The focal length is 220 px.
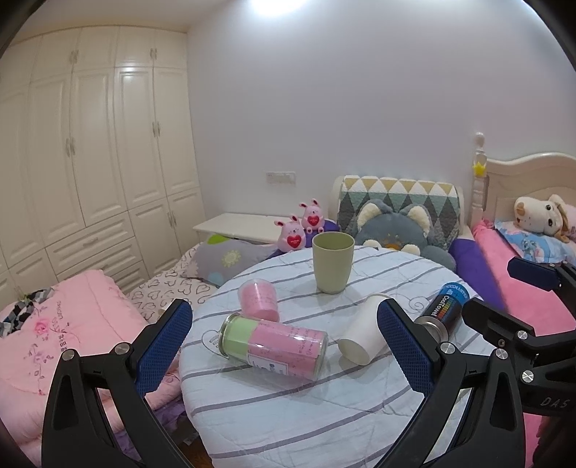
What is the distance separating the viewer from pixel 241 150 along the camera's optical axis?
1.679 metres

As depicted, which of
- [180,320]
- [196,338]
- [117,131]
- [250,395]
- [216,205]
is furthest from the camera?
[216,205]

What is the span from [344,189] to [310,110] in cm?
58.0

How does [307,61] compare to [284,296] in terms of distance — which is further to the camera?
[307,61]

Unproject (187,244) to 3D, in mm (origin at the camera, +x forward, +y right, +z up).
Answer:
(2046, -987, -106)

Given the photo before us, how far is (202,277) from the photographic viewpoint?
1275mm

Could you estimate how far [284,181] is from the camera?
1576 millimetres

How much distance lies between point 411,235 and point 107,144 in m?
2.098

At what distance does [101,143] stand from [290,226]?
1.613 metres

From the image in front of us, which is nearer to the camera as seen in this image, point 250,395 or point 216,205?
point 250,395

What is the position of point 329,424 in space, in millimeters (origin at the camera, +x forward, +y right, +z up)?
(179, 48, -212)

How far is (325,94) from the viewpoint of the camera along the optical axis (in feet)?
3.907

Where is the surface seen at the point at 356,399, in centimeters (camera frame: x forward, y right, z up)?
(20.7, 8.4, -19.9)

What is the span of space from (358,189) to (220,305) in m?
0.992

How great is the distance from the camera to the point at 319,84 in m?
1.177

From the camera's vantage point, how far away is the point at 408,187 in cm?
104.8

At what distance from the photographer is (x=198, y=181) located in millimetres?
2071

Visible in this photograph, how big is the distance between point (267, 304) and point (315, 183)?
1.225 metres

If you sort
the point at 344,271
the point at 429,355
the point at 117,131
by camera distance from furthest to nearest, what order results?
the point at 117,131
the point at 344,271
the point at 429,355

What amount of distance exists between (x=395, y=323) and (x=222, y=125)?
196.1cm

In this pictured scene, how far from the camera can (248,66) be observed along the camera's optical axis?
1351mm

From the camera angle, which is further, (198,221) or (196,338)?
(198,221)

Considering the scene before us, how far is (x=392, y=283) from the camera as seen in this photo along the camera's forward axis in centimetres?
41.9
